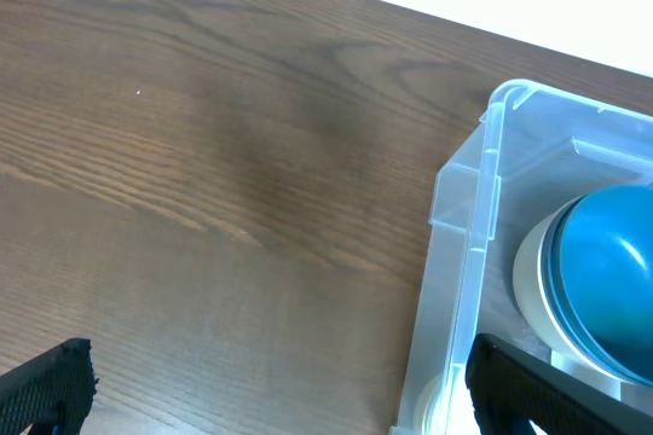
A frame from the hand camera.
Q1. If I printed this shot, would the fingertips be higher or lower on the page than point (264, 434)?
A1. In the shot, the fingertips appear higher than point (264, 434).

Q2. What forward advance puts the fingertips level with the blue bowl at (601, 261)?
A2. That'd be 0.254 m.

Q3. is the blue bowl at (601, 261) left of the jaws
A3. No.

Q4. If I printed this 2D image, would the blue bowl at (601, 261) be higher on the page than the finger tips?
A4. Yes.

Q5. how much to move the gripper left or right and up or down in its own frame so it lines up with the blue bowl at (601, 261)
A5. The gripper should go 0.323 m right and 0.134 m down.

